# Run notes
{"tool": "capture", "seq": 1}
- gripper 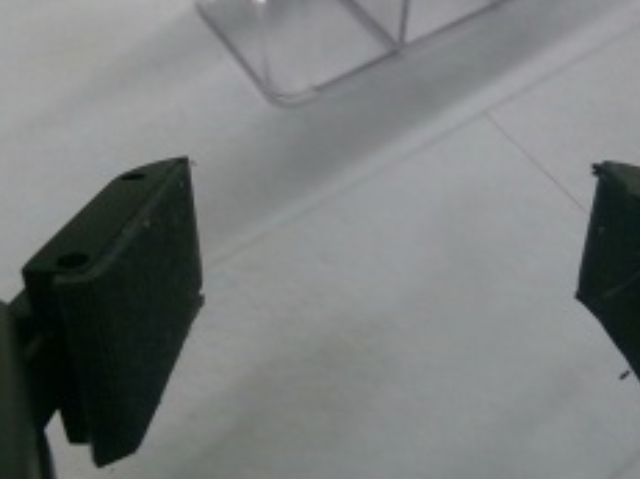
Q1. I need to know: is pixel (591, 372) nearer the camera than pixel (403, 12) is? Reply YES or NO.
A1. YES

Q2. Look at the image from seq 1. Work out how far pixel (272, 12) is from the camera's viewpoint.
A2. 19.8 cm

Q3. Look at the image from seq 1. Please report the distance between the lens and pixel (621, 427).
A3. 12.7 cm

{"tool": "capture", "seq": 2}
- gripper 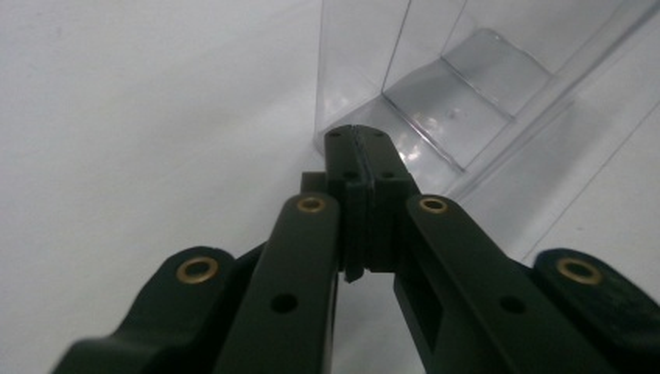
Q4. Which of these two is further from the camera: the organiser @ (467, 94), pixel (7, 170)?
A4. the organiser @ (467, 94)

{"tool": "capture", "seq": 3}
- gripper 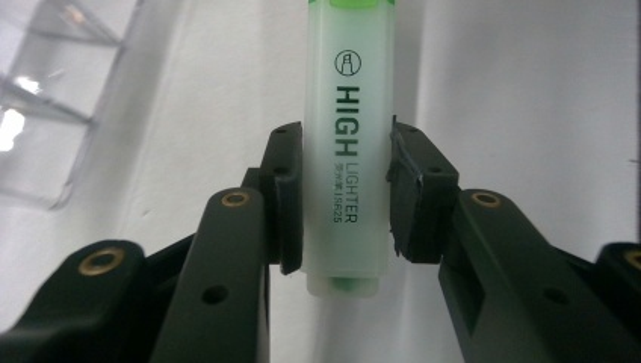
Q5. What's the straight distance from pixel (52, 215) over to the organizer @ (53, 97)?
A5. 5.9 cm

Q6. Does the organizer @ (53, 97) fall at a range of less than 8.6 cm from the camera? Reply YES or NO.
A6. NO

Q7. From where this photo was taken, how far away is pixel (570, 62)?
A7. 13.7 cm

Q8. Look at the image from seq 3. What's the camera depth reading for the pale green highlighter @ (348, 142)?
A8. 7.9 cm

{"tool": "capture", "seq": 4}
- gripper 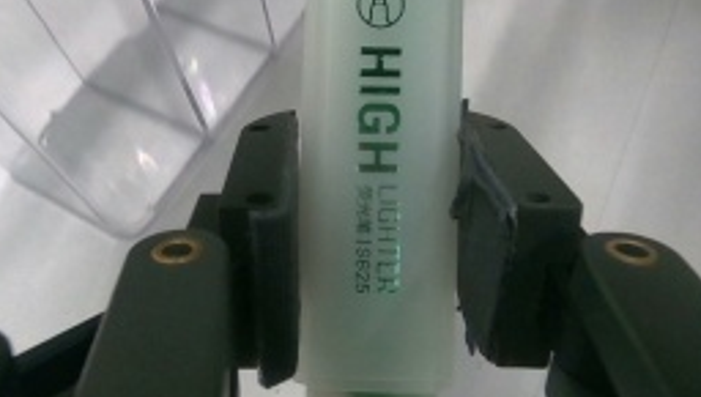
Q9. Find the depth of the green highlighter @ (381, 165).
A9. 8.0 cm

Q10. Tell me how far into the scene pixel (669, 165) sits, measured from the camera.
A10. 18.1 cm

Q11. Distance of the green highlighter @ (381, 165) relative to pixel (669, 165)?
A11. 13.7 cm

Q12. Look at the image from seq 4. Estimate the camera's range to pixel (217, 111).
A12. 20.2 cm

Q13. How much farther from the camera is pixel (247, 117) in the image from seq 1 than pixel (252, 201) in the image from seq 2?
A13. 4.7 cm

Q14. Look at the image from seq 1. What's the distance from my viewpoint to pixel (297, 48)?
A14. 19.0 cm

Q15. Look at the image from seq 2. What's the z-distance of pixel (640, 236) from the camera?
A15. 13.6 cm

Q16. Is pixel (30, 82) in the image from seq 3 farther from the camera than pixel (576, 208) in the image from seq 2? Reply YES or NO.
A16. YES

